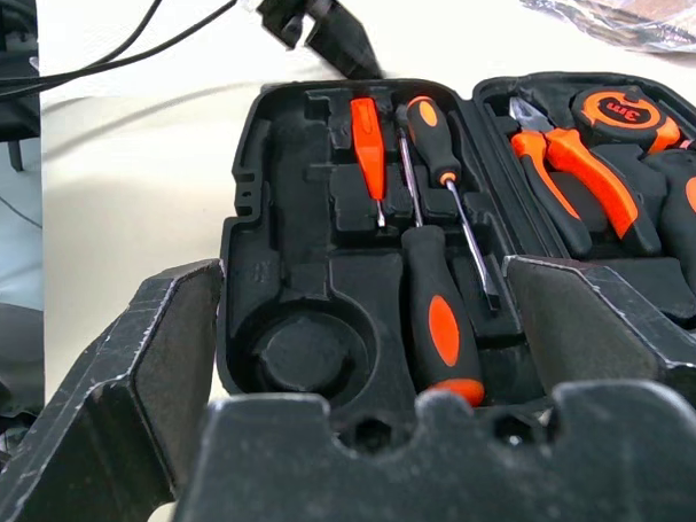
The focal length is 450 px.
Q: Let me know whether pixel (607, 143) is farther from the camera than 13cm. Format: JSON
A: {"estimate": true}
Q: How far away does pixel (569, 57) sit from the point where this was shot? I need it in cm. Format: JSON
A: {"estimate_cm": 39.9}
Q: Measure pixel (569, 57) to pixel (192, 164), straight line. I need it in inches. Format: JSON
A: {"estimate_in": 13.1}
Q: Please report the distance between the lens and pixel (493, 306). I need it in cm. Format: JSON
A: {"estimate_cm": 20.1}
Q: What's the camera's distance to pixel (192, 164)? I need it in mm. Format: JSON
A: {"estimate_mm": 292}
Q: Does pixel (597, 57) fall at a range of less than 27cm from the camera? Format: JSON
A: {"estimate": false}
